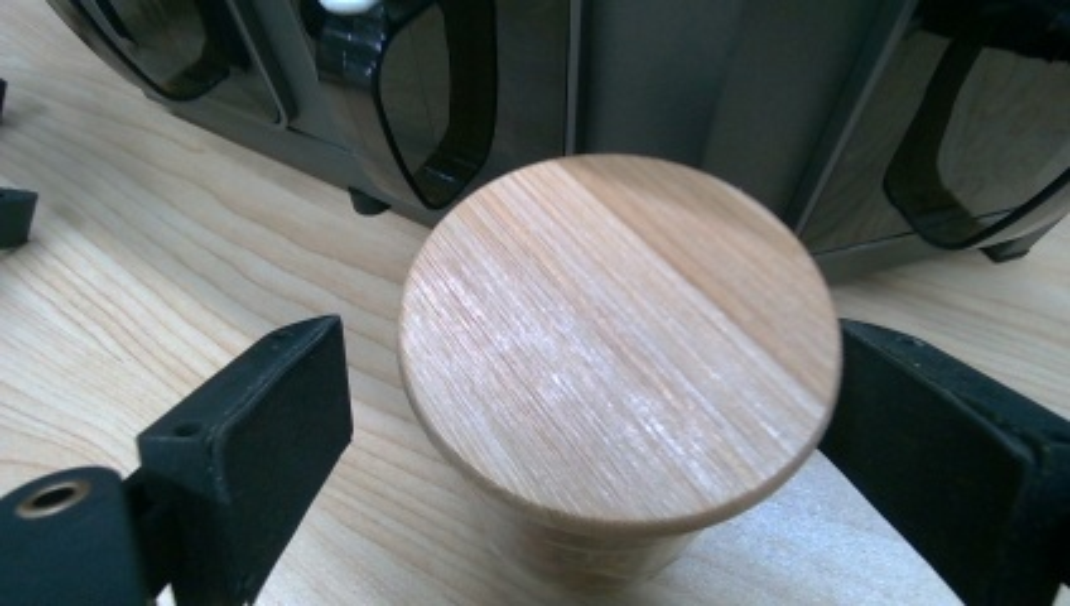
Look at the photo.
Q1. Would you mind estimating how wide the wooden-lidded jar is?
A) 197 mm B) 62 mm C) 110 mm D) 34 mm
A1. B) 62 mm

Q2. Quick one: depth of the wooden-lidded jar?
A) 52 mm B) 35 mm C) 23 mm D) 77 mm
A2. D) 77 mm

